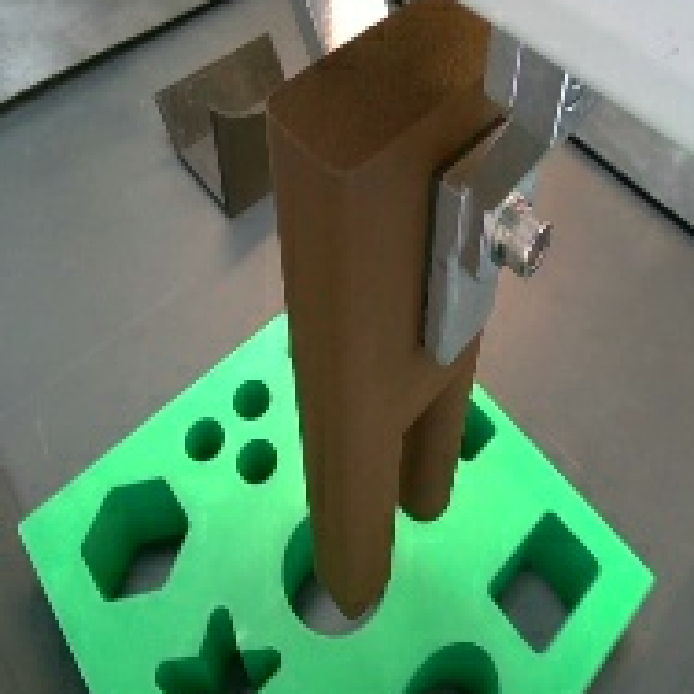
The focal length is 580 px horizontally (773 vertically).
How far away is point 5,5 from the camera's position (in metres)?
0.551

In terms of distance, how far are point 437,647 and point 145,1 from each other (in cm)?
56.0

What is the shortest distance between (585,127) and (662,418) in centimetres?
23.9

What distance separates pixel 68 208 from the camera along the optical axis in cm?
49.0

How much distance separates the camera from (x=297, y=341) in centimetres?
14.3

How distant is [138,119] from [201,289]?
0.182m

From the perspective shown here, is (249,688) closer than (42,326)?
Yes

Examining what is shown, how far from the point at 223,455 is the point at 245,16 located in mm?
453

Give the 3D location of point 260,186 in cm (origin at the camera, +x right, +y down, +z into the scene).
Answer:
(-7.1, -9.9, 48.9)

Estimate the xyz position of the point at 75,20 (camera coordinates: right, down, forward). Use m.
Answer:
(-0.258, -0.233, 0.577)

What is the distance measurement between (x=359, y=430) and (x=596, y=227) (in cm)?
39.8

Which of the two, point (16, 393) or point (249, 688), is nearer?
point (249, 688)

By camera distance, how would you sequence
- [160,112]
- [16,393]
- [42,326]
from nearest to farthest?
[16,393] < [42,326] < [160,112]

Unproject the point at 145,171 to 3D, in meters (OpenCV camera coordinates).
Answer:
(-0.173, -0.113, 0.513)

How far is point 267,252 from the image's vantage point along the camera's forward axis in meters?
0.465

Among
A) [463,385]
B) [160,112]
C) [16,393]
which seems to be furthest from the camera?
[160,112]

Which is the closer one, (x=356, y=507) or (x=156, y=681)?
(x=356, y=507)

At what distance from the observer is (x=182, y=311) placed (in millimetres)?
434

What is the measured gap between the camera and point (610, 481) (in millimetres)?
360

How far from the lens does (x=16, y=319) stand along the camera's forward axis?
1.413 feet

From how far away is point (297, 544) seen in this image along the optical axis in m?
0.300

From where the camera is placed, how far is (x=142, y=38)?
616 mm
